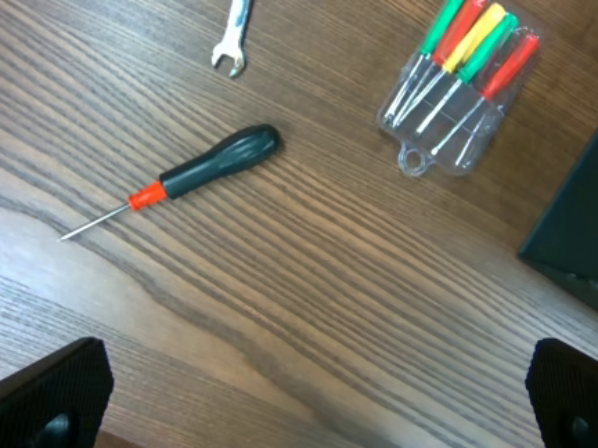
Q: In the direction the gripper is pointing, how far off is the small silver wrench @ <229, 49>, in meters? Roughly is fine. Reply in plain English.
A: I'd say 0.22 m.
Q: What depth would a depth sensor at the camera report for the screwdriver @ <247, 148>, in meters? Roughly is fine. Reply in plain English.
A: 0.27 m or so.
Q: Vertically, in the gripper's view, how far is the small silver wrench @ <229, 49> from the jaws' center line, in meters? Roughly is fine. Reply in plain English.
A: Should be 0.03 m up.
Q: Please report the left/right offset of the small silver wrench @ <229, 49> from the gripper. (Unit: meters) Roughly is fine. Reply in plain English.
A: Probably 0.06 m to the left.
Q: Must the end effector translate rightward to align with the screwdriver @ <247, 148>? Reply YES or NO.
A: NO
